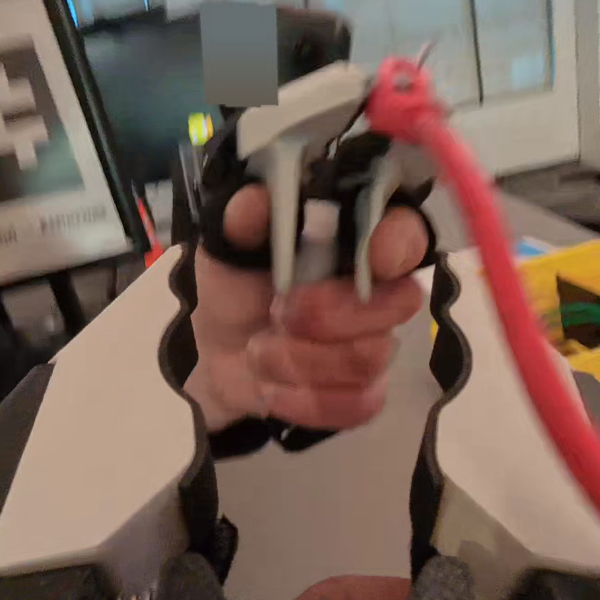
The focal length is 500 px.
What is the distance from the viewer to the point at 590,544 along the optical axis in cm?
6.2

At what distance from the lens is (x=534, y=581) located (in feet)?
0.20

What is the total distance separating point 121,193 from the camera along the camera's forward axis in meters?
0.58

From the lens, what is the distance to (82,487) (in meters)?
0.07

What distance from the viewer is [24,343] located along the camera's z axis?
448 millimetres

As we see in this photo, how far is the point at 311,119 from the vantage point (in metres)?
0.13

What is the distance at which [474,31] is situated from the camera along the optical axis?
15.759ft

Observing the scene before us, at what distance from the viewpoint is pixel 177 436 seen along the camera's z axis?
0.253 feet

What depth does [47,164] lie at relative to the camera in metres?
0.56
